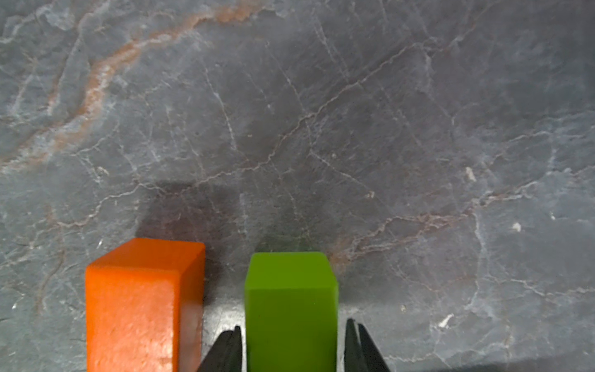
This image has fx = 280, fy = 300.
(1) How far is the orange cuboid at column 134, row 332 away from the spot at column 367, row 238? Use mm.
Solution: 91
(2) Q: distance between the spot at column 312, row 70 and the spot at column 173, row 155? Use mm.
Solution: 64
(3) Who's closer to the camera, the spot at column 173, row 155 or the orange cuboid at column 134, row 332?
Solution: orange cuboid at column 134, row 332
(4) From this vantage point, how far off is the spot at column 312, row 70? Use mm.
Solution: 112
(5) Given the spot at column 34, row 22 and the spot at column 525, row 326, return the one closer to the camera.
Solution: spot at column 34, row 22
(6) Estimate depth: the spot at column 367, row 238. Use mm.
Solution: 120
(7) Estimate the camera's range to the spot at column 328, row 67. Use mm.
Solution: 112
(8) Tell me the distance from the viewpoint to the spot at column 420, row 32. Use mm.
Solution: 113
